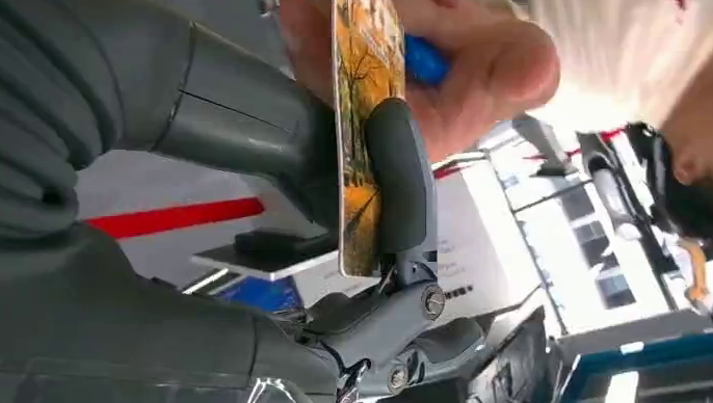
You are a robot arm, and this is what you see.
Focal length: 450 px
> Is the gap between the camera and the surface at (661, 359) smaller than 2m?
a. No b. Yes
a
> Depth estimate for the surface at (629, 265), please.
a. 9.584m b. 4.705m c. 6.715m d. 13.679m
b
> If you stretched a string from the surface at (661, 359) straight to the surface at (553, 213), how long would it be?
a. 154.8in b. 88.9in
b
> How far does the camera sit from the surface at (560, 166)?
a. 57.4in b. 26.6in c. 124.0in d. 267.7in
c
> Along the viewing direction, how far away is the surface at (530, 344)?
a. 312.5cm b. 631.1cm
a
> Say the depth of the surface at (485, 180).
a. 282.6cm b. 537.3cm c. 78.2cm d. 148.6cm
b
